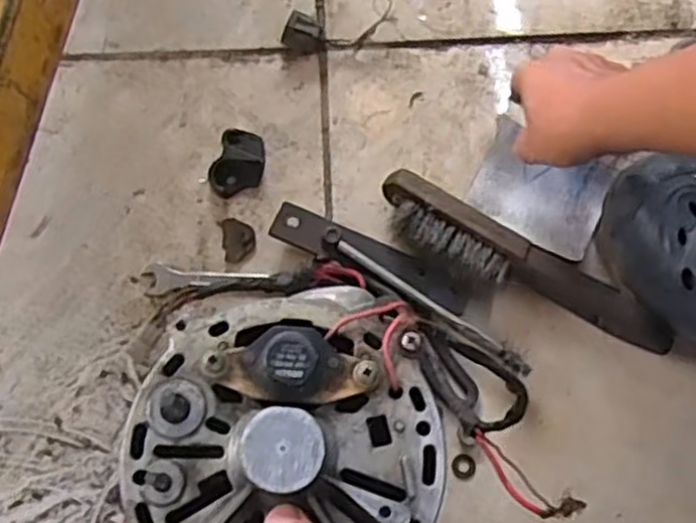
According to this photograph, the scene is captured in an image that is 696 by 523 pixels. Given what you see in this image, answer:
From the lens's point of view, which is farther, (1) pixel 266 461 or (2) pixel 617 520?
(2) pixel 617 520

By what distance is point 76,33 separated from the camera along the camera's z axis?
2.021ft

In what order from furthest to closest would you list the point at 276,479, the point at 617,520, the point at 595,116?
the point at 617,520
the point at 595,116
the point at 276,479

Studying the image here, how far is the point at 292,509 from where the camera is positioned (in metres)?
0.30

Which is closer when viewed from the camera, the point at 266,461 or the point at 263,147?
the point at 266,461

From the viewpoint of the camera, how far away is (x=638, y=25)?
62.7 cm

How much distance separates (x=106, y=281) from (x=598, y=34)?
0.45 meters

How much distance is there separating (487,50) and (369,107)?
111mm

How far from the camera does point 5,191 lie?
18.17 inches

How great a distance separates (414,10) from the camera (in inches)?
24.61

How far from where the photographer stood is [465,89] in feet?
2.02

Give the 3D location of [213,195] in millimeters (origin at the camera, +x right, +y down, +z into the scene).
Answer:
(-106, -52, 585)

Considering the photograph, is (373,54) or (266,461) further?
(373,54)

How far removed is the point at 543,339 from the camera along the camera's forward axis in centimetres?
56.6

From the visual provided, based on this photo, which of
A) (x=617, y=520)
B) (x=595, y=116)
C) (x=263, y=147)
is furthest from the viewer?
(x=263, y=147)

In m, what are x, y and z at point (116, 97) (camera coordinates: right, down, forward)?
(-0.188, -0.133, 0.602)

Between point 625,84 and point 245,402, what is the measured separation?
259mm

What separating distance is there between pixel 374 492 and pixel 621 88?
25.2 cm

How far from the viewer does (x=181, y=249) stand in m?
0.57

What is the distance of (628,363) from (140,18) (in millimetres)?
479

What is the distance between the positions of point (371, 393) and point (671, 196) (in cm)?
32.7

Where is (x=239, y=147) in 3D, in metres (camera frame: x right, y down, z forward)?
(-0.086, -0.090, 0.588)

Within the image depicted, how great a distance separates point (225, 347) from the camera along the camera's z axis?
32.6 centimetres
